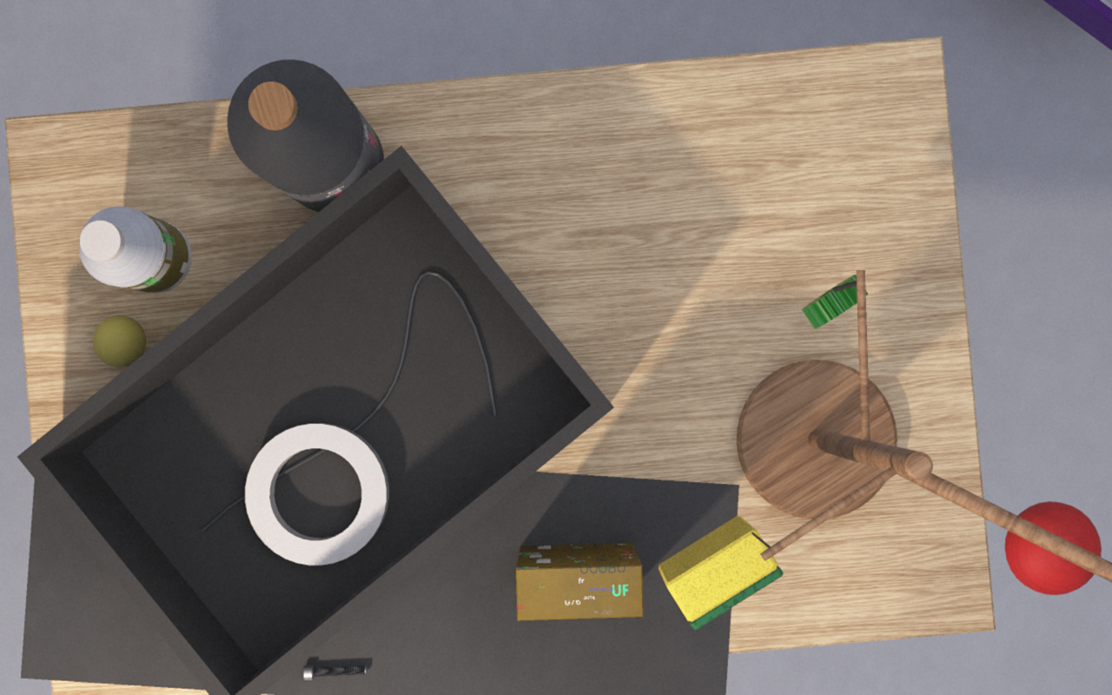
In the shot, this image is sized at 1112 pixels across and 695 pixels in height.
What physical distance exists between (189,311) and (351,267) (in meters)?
0.141

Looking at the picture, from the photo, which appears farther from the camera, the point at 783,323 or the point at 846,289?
the point at 783,323

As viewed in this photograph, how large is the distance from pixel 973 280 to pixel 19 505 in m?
1.287

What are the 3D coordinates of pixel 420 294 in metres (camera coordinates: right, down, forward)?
(-0.114, -0.044, 1.441)

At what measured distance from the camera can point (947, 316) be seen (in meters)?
1.445

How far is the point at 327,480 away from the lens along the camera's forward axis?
1.439 metres

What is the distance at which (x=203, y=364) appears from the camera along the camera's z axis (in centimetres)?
144.0

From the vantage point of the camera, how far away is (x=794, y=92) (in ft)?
4.748

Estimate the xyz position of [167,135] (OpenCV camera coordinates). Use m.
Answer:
(-0.327, -0.178, 1.446)

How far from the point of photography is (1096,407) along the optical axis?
2261mm

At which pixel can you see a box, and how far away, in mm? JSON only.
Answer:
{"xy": [579, 581], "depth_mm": 1270}

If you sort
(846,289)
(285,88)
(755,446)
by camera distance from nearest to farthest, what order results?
(285,88), (846,289), (755,446)

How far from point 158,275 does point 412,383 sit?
227 mm

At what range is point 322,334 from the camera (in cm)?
144.1

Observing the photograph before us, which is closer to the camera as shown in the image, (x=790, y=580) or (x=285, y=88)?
(x=285, y=88)

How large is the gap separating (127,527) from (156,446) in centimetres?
7.8

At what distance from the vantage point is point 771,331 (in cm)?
144.4

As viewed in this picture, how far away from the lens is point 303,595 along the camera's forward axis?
1.438 m
